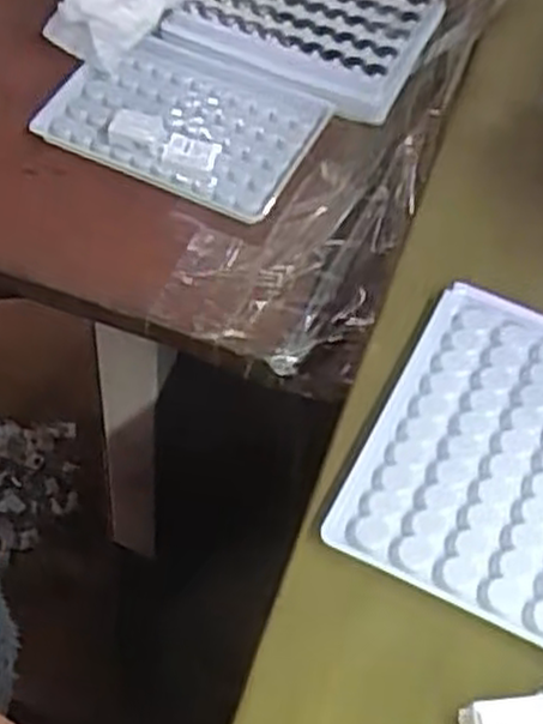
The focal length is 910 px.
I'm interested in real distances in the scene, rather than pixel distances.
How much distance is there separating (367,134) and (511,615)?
0.909 ft

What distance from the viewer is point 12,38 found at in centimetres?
49.8

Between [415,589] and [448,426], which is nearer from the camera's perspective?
[415,589]

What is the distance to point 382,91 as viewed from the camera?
1.578 feet

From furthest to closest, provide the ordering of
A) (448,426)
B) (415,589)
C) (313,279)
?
(313,279), (448,426), (415,589)

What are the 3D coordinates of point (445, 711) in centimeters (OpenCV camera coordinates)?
(5.5, 10.9, 27.5)

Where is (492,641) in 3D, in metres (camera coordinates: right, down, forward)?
(0.071, 0.091, 0.288)

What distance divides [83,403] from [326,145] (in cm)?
61.4

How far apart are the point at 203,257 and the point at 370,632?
21.1cm

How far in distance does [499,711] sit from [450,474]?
0.088 metres

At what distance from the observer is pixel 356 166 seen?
0.471m

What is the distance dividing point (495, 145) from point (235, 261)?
0.125 m

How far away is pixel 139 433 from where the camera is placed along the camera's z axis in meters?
0.630

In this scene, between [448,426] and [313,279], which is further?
[313,279]

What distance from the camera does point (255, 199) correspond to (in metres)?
0.451

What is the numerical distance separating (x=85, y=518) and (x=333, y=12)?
70.9 centimetres

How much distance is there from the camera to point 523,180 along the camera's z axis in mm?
419

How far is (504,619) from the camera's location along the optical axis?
11.48 inches

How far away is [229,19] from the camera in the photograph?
0.503m

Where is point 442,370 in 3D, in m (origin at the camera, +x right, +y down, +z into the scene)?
(0.064, 0.005, 0.350)

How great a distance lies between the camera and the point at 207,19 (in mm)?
502

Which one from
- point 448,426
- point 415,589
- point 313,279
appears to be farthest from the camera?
point 313,279

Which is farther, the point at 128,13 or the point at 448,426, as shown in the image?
the point at 128,13
